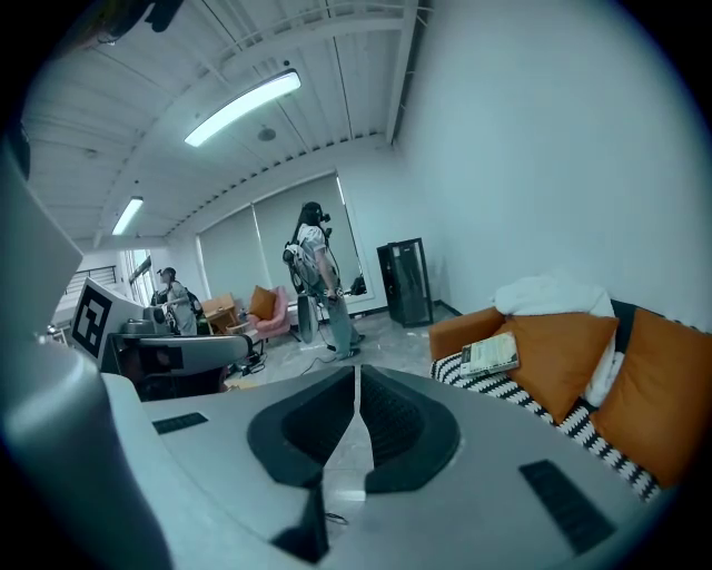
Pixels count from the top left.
Input: Tell me the distance from the viewpoint to point (300,265). Reply in plain English.
Output: The distance from the camera to point (300,265) is 1.40 m.
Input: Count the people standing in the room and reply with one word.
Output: Two
Input: How much distance separates the camera from point (475,294)? Reply in plain English.
Output: Seen from the camera, point (475,294) lies at a depth of 1.38 m.
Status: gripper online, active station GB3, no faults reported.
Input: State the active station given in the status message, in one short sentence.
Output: The active station is GB3.
Input: Distance, point (418,323) to the book at (491,355)? Reply in plain English.
Output: The Euclidean distance from point (418,323) to the book at (491,355) measures 1.43 m.
Input: What's the distance from my viewpoint to the book at (491,355)? Reply in plain English.
Output: The book at (491,355) is at a depth of 0.56 m.
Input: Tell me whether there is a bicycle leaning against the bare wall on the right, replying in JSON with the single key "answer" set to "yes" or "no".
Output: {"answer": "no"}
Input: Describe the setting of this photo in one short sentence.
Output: It is an indoor room with white walls, a ribbed ceiling and some seating.
